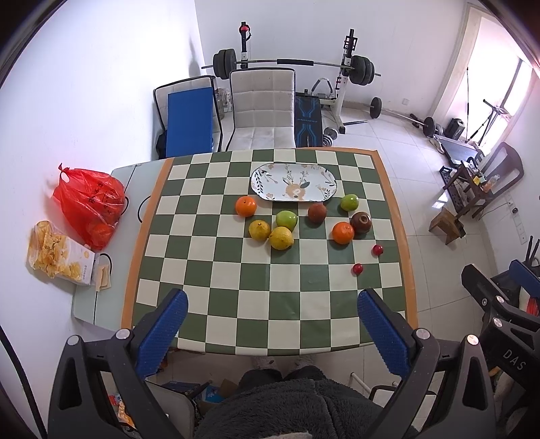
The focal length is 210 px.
Prompt: When you look at this picture and think about how far things are from the camera, which would you say is nearer, point [350, 345] or point [327, 172]?
Response: Point [350, 345], it seems.

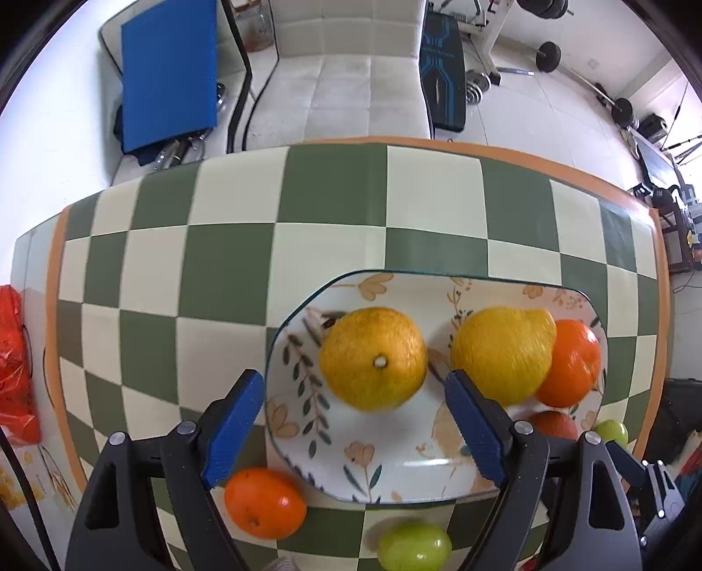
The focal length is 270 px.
Prompt: When you look at this picture and think about how far things are from the camera, which would you say is nearer, point [429, 184] or point [455, 346]?
Response: Point [455, 346], it seems.

